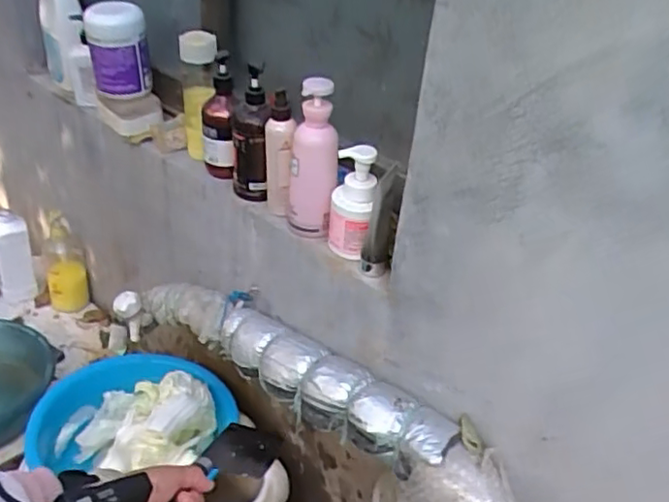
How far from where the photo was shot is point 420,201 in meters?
0.729

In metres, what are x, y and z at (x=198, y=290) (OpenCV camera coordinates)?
(-0.229, 0.066, 1.090)

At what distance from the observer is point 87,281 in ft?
4.916

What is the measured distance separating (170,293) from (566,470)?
2.180 feet

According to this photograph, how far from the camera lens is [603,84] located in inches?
21.53

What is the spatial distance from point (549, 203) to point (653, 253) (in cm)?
10.4

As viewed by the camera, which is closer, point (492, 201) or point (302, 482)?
point (492, 201)

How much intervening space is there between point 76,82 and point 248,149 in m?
0.481

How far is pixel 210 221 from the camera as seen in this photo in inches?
41.86

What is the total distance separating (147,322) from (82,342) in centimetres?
43.5

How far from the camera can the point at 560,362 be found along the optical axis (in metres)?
0.708

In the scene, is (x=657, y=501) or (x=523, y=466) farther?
(x=523, y=466)

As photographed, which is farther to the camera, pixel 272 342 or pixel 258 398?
pixel 258 398

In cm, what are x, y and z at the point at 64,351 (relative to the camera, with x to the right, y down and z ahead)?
(-59.8, 22.2, 143.6)

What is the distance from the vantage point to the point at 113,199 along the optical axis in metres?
1.244

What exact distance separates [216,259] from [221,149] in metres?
0.199

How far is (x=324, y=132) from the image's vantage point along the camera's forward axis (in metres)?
0.833

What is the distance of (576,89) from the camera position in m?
0.563

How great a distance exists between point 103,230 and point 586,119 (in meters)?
1.037

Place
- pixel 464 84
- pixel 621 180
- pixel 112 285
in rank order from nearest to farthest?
pixel 621 180 → pixel 464 84 → pixel 112 285

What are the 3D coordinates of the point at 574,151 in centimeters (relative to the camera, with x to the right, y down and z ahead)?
(21.9, -9.1, 59.2)

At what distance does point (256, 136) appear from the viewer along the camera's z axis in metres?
0.937

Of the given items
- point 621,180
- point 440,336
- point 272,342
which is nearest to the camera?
point 621,180
